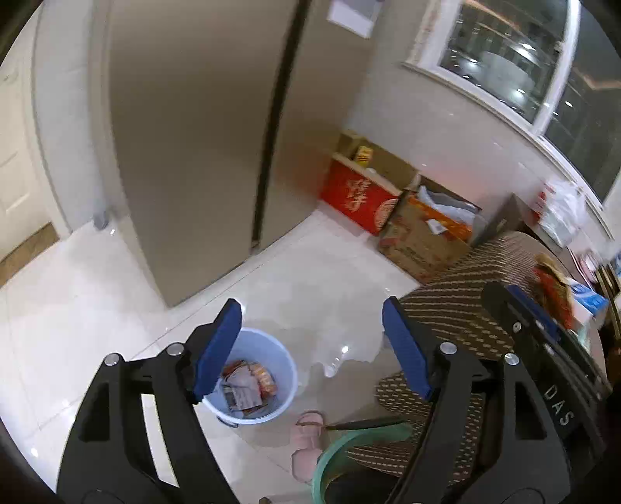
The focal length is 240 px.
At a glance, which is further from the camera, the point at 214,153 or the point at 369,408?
the point at 369,408

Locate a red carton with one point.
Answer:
(359, 200)

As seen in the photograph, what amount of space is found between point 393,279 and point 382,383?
916mm

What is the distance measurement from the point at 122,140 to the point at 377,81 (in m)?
1.275

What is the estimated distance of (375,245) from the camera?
4.290 feet

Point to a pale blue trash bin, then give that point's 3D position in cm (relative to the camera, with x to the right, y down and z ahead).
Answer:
(287, 372), at (-6.2, 33.6, 53.9)

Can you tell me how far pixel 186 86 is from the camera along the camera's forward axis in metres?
0.347

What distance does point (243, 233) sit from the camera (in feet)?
2.816

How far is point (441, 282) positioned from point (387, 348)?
0.657 meters

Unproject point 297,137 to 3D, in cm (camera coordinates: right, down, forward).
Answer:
(-4.9, -34.8, 75.9)

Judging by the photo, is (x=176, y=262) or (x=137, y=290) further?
(x=137, y=290)

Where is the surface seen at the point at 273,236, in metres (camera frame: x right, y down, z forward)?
(-0.176, -0.015, 1.066)

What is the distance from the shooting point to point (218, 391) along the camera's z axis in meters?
0.594

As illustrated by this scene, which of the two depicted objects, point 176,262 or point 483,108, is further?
point 483,108

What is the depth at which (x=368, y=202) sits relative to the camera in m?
1.277

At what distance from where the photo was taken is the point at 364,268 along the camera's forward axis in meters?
1.165

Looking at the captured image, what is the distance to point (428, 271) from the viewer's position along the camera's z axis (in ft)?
3.714

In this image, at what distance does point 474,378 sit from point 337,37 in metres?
0.828

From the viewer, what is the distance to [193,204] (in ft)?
1.878

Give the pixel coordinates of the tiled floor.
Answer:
(97,310)
